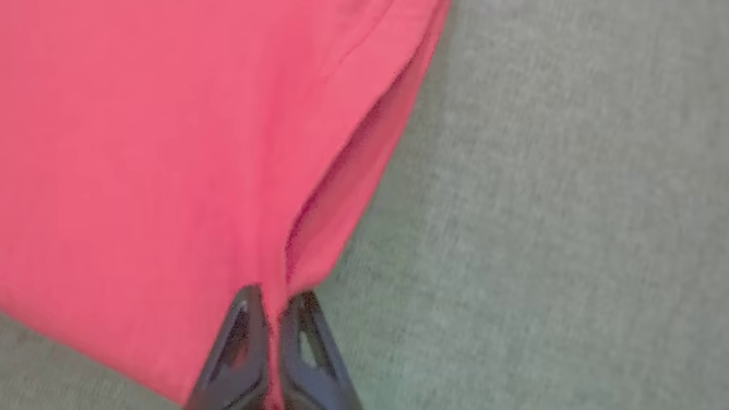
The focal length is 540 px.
Tell me the distance from the viewpoint to the surface at (524, 318).
=> 171 millimetres.
the depth at the surface at (660, 100)?
=> 206 millimetres.
Distance of the surface at (219, 28) from the lens?
=> 165 millimetres.
Which is at less depth: the surface at (621, 108) or the surface at (94, 342)?
=> The surface at (94, 342).
From the camera, how far is the surface at (688, 139)?
=> 204 millimetres.
What is the Euclidean distance between the surface at (660, 100) and the surface at (621, 108)?
=> 16 millimetres.
Tell me the distance between the camera and the surface at (478, 5).
=> 203 millimetres.
